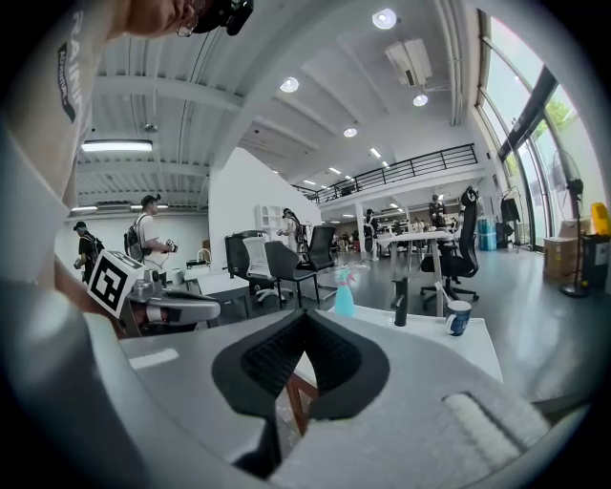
(1) Does the spot at pixel (411, 185) lie beyond 700 cm of the camera?
Solution: No.
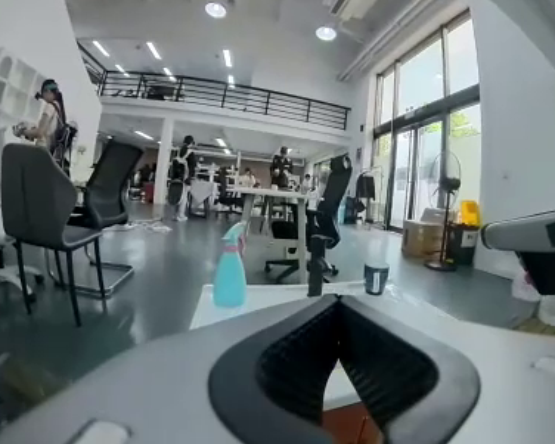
(2) Does the spot at pixel (397, 31) lie beyond 100 cm of the camera?
Solution: Yes.
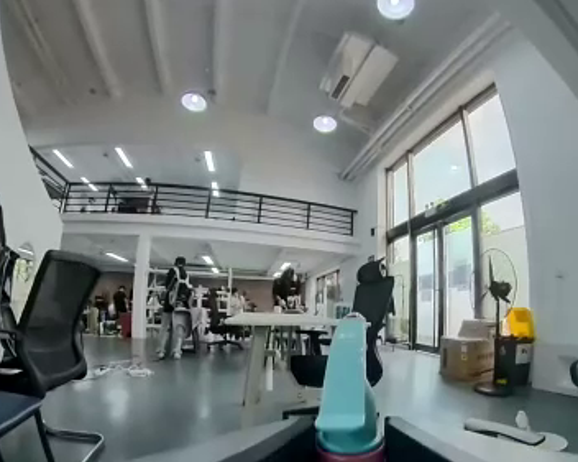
(3) Does the spot at pixel (408, 406) lie beyond 400 cm of the camera?
Solution: No.
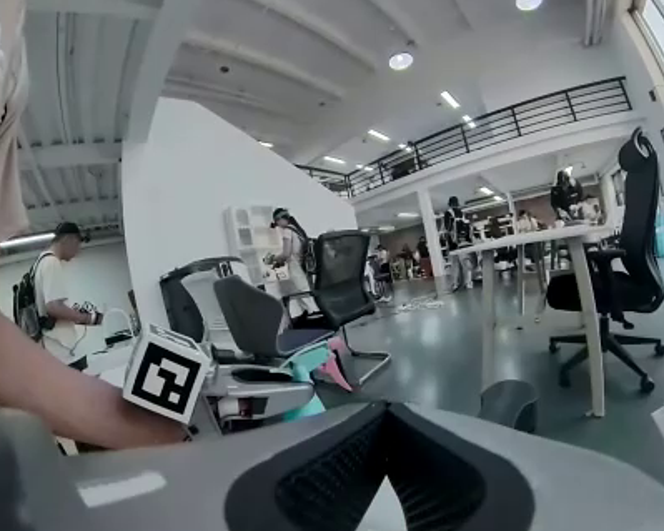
(4) Does the spot at pixel (213, 137) lie beyond 200 cm of the camera?
Solution: Yes.
